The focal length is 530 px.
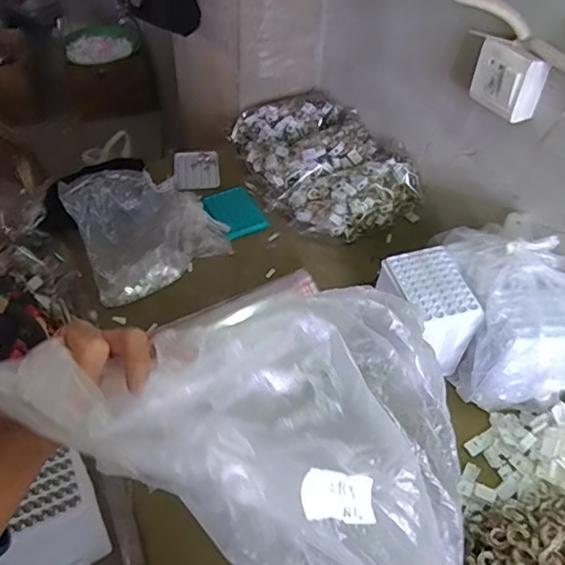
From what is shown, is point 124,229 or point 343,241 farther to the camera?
point 343,241

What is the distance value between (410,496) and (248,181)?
2.595 ft

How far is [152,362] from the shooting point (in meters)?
0.338

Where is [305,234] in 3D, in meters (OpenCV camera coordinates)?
(0.043, -0.090, 0.987)

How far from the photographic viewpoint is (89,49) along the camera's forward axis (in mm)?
2414

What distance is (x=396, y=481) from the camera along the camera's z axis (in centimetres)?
40.3

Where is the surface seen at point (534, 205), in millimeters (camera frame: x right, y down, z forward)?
(369, -112, 773)

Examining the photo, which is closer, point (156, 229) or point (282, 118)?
point (156, 229)

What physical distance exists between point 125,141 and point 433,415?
3.536 ft

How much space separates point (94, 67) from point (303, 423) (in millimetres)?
2559

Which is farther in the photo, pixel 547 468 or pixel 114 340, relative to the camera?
pixel 547 468

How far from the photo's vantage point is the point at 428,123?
94.4cm

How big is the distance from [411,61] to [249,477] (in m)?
0.825

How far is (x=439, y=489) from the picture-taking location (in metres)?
0.438

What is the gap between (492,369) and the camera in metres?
0.678

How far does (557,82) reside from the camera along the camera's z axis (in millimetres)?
683

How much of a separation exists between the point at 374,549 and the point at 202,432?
0.524 feet

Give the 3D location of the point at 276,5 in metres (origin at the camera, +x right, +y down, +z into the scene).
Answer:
(-0.011, -0.545, 1.038)

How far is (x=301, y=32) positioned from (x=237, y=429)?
0.983m

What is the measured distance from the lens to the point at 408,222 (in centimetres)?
103.1

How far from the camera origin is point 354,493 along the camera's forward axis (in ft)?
1.247

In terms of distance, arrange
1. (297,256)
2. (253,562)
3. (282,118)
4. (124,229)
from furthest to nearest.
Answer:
(282,118), (297,256), (124,229), (253,562)

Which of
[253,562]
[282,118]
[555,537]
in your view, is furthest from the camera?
[282,118]
